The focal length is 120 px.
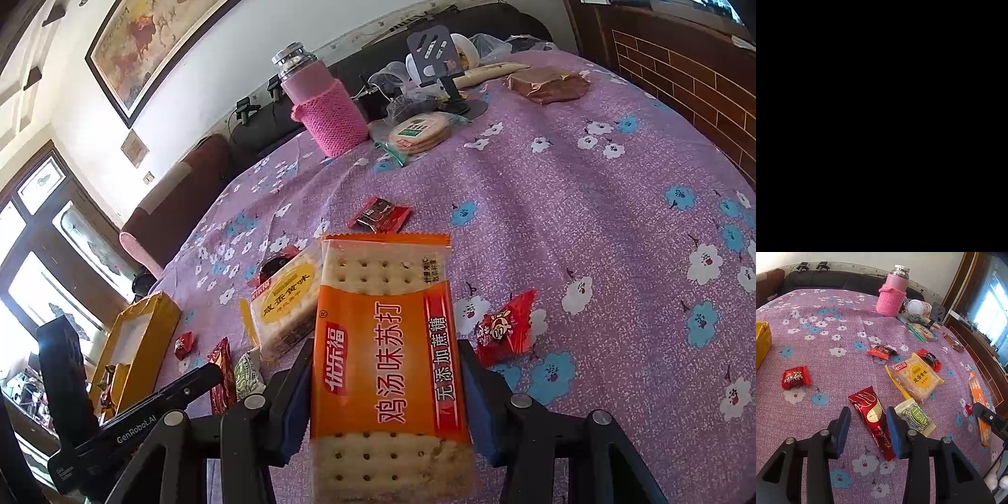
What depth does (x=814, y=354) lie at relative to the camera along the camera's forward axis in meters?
0.16

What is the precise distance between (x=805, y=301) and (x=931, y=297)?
69.11 inches

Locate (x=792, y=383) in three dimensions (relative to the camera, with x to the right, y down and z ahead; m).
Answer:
(-0.100, 0.006, 0.107)

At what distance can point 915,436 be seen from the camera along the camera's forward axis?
0.240ft

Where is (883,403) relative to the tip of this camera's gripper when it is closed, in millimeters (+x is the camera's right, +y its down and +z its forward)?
(18, -4, 21)

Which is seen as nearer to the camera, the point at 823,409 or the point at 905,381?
the point at 823,409

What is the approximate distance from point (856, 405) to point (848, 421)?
0.090 ft

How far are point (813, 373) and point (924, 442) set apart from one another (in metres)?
0.15

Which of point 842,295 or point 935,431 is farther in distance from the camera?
point 842,295

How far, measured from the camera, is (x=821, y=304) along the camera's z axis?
0.30 m

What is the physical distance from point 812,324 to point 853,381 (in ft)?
0.56

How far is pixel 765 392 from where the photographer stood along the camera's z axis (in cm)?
9.2

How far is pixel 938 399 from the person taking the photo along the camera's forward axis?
0.19 m

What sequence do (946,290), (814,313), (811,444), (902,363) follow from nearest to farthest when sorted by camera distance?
(811,444) → (902,363) → (814,313) → (946,290)

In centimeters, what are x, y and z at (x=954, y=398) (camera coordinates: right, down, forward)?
(15.3, 4.1, 21.4)

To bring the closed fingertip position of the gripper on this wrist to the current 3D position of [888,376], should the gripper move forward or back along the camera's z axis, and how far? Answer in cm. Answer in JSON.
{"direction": "forward", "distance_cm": 5.4}

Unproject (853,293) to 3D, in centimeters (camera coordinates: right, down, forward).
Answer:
(-11.8, -38.6, 43.5)

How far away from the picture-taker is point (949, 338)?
1.324ft

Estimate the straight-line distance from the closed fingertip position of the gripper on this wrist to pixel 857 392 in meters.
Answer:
0.03

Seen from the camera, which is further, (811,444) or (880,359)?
(880,359)

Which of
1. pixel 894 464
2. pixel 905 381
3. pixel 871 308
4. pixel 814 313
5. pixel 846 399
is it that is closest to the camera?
pixel 894 464

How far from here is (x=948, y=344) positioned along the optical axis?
395 mm

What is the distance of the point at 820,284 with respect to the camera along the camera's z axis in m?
0.88

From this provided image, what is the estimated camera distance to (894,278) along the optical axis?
10.21 inches

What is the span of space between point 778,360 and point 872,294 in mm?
1342

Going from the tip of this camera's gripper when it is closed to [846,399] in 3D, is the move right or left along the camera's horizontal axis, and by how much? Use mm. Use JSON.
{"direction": "left", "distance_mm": 26}

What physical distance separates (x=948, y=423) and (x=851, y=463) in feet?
0.52
